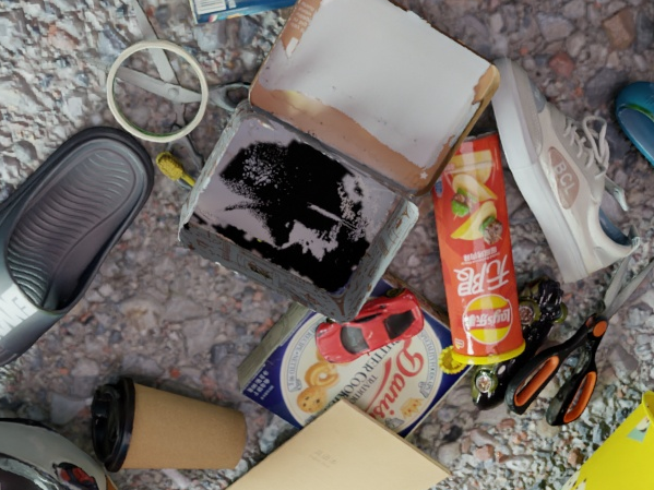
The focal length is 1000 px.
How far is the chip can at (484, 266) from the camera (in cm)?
94.2
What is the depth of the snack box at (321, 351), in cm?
101.6
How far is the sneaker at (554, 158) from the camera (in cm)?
93.1
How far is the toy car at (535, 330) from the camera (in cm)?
103.2
